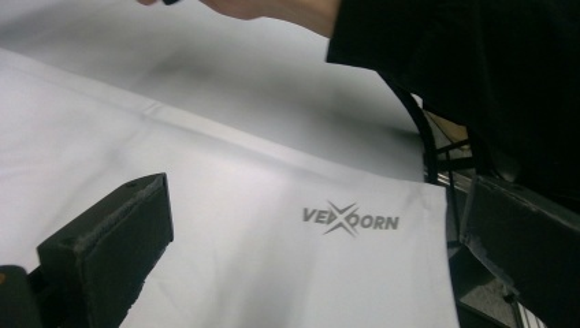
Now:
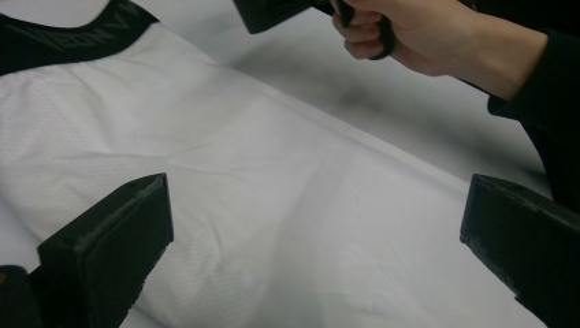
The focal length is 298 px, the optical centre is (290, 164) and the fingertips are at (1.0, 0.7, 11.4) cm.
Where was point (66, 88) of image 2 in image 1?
out of view
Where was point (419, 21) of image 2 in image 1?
out of view
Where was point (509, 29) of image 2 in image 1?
out of view
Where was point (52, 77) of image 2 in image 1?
out of view
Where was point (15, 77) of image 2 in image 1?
out of view
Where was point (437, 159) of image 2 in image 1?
[280, 132]
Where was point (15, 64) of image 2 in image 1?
out of view
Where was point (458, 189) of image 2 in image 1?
[304, 166]
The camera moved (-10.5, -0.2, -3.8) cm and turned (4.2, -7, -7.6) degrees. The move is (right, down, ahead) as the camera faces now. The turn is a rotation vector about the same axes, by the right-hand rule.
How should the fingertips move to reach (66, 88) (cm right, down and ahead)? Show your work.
Same point in image 1: out of view, so can't triangulate
Estimated depth ≈ 16.5 cm
Right of the camera = (x - centre x) * depth / focal length = (66 - 290) * 16.5 / 298 = -12.4 cm
Down from the camera = (y - centre y) * depth / focal length = (88 - 164) * 16.5 / 298 = -4.2 cm
Offset = (right, down, depth) - fingertips = (-12.4, -4.2, 16.5) - (1.0, 0.7, 11.4) = (-13.4, -4.9, 5.1) cm
Would the fingertips close on that exact spot? no
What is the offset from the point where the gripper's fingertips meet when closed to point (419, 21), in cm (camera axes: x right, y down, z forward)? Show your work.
Same point in image 1: out of view, so can't triangulate
Estimated depth ≈ 20.8 cm
Right of the camera ≈ 9.1 cm
Down from the camera ≈ -10.1 cm
Offset = (right, down, depth) - fingertips = (9.1, -10.1, 20.8) - (1.0, 0.7, 11.4) = (8.1, -10.8, 9.4) cm
Would the fingertips close on that exact spot? no
